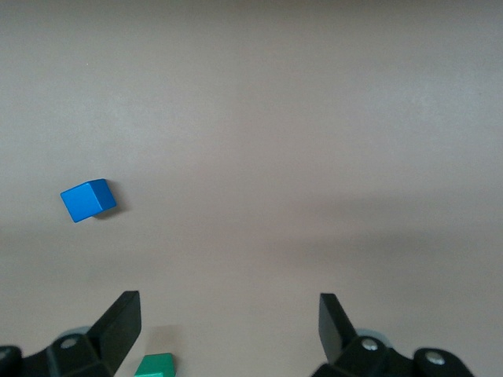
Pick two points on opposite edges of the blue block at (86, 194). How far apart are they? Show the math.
Actual span ~ 5.0 cm
Edge pixels: (81, 183), (95, 214)
Span in the image = sqrt((95 - 81)**2 + (214 - 183)**2) = 34 px
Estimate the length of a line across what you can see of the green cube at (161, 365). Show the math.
Actual span ~ 5.5 cm
Edge pixels: (140, 365), (173, 365)
Span in the image = 173 - 140 = 33 px
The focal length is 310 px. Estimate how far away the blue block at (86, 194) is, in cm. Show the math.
Depth = focal length * actual span / span in the image = 310 * 5.0 / 34 = 45.6 cm
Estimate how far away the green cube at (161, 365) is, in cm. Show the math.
Depth = focal length * actual span / span in the image = 310 * 5.5 / 33 = 51.7 cm
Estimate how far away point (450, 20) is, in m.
0.471
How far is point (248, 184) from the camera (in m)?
0.501
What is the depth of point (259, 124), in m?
0.490
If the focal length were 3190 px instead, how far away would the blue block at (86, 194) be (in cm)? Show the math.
Depth = focal length * actual span / span in the image = 3190 * 5.0 / 34 = 469.1 cm
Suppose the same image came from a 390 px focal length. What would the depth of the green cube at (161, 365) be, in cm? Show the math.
Depth = focal length * actual span / span in the image = 390 * 5.5 / 33 = 65.0 cm
